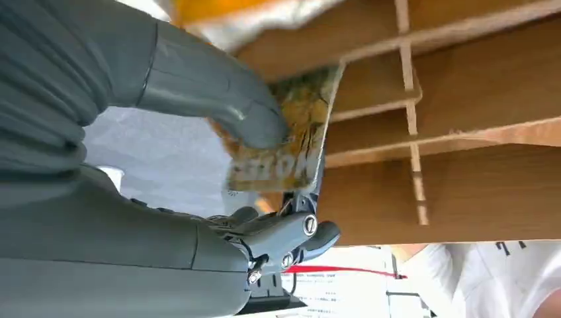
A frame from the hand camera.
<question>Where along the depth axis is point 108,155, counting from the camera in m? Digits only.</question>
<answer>2.39</answer>
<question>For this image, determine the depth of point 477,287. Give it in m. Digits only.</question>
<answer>0.60</answer>
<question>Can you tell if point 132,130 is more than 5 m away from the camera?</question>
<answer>no</answer>
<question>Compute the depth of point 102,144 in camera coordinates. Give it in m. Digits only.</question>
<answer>2.18</answer>
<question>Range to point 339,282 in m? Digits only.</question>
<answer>5.22</answer>
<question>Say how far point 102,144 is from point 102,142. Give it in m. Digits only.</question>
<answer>0.05</answer>
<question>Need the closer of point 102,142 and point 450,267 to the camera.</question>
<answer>point 450,267</answer>
